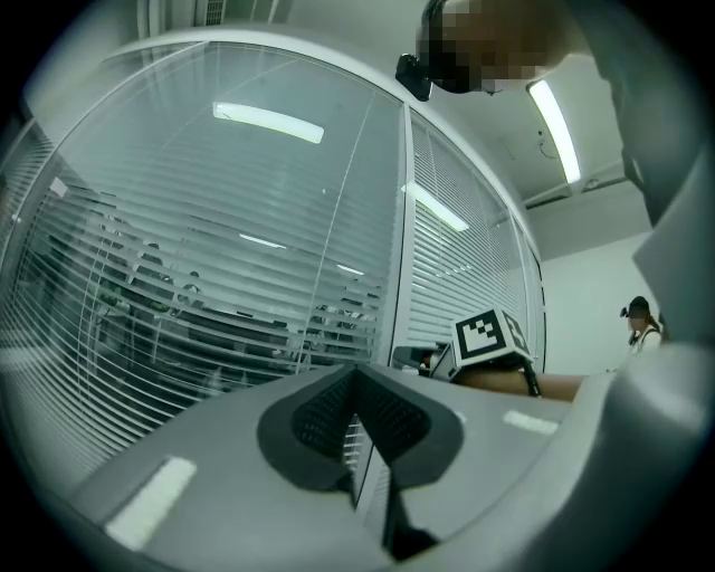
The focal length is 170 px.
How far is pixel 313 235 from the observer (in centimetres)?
30.6

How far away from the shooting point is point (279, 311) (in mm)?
257

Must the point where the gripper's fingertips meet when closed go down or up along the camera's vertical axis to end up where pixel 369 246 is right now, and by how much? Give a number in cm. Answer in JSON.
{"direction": "up", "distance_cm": 13.7}

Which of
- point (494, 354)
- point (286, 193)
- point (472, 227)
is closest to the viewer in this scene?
point (494, 354)

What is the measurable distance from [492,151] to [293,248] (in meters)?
2.548

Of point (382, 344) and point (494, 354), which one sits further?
point (382, 344)

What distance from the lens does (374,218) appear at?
1.243 feet

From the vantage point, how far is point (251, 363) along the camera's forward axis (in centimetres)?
22.3

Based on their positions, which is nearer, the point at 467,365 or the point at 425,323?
the point at 467,365

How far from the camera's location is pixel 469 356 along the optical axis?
158mm

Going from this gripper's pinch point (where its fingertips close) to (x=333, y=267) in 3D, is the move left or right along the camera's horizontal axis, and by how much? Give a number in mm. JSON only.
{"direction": "left", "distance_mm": 53}

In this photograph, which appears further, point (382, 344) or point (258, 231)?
point (382, 344)

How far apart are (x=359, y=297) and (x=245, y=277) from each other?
205 millimetres

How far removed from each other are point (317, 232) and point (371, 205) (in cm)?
16.1

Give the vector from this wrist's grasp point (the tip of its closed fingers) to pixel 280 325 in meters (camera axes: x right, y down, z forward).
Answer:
(-0.131, 0.013, 0.144)

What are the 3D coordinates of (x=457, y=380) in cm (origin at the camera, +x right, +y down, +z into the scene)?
(11.7, 11.3, 16.6)

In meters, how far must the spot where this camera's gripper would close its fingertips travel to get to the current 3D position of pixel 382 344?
0.228

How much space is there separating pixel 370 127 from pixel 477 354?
68.9cm

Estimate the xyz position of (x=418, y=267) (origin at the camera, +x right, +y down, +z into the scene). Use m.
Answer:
(0.157, -0.044, 0.418)

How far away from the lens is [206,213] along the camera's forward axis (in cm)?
21.8

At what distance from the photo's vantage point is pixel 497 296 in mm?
616

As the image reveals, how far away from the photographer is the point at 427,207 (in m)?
0.490

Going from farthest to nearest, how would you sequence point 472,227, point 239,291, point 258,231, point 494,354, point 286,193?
1. point 472,227
2. point 286,193
3. point 258,231
4. point 239,291
5. point 494,354

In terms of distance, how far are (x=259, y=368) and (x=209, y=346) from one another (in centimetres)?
8.5

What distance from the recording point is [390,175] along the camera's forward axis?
0.436 metres

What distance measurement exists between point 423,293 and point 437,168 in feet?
1.900

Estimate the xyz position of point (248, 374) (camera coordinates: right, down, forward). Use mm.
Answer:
(-169, 140, 217)
